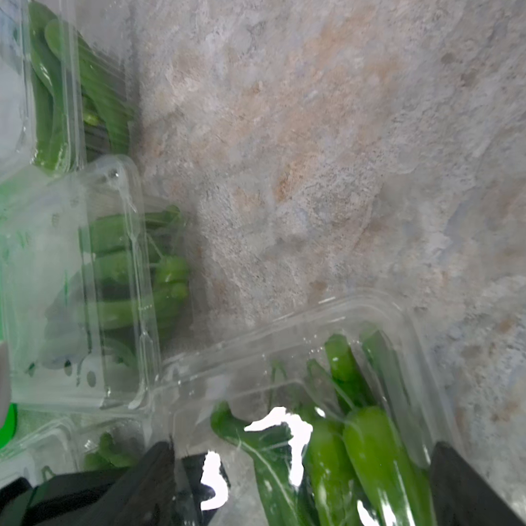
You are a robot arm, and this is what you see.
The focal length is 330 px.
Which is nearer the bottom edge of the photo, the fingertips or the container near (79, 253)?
the fingertips
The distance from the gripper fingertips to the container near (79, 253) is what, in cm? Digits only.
15.4
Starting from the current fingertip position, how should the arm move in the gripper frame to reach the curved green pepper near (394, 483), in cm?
3.3 to the right / 3.6 down / 1.7 forward
